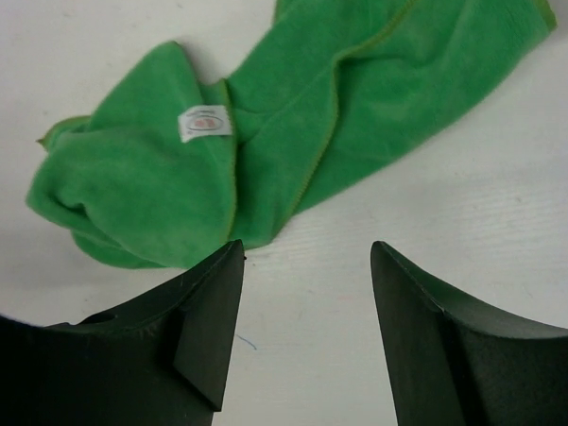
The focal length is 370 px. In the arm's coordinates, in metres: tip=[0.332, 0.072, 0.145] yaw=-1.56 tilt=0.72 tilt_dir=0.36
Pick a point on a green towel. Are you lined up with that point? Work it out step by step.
Green towel: pixel (181, 166)
Going straight down, the gripper lands at: (360, 192)
Offset right in the picture ≈ -0.118 m
Offset up in the picture ≈ 0.021 m
Picture right, in the arm's axes = (cos(yaw), sin(yaw)) = (cos(-1.56), sin(-1.56)) = (0.011, -1.000)
Picture up, in the arm's axes = (-sin(yaw), cos(yaw)) = (1.000, 0.011)
Move = offset right × picture right + offset up × picture up = -0.118 × (0.011, -1.000) + 0.021 × (1.000, 0.011) = (0.020, 0.118) m
New position = tip + move = (0.332, 0.072) + (0.020, 0.118) = (0.352, 0.190) m
Length of the move = √(0.020² + 0.118²) = 0.120 m
Lined up (within 0.02 m)? 0.120 ≥ 0.02, so no
